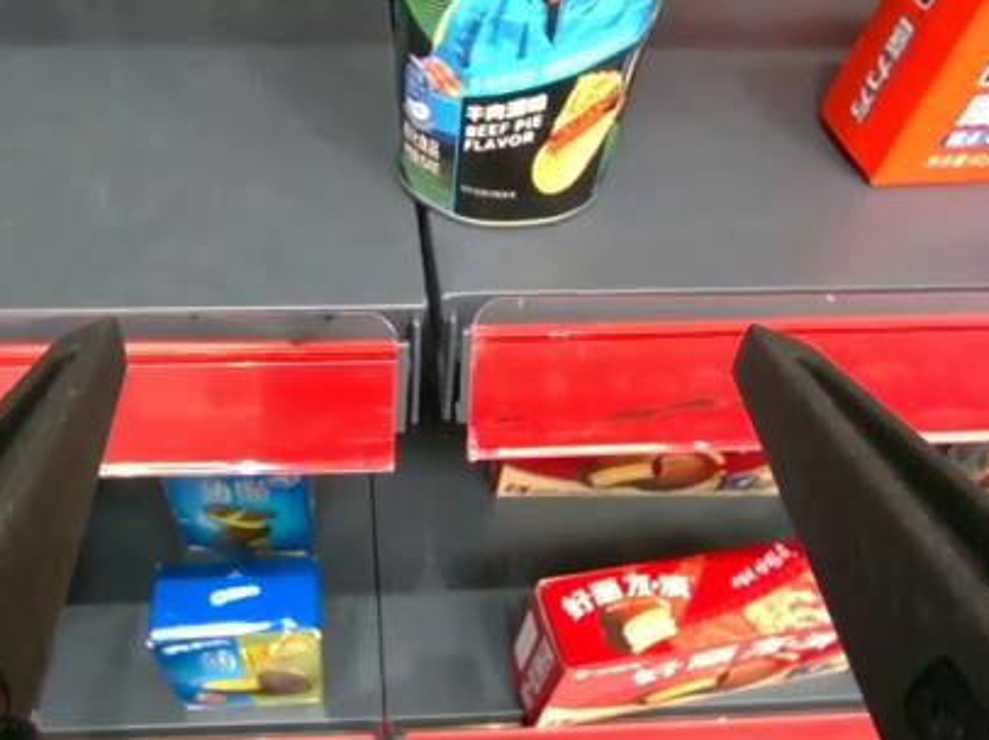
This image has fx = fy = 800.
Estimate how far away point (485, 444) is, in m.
0.226
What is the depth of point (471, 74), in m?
0.199
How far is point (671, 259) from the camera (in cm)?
22.6
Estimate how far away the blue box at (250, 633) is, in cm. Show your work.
Actual size ≈ 9.2 cm
Edges: (149, 638), (319, 630)
Size in pixels = sqrt((319 - 149)^2 + (638 - 630)^2) = 170 px
Distance = focal length * actual size / size in pixels = 800 * 9.2 / 170 = 43.3 cm
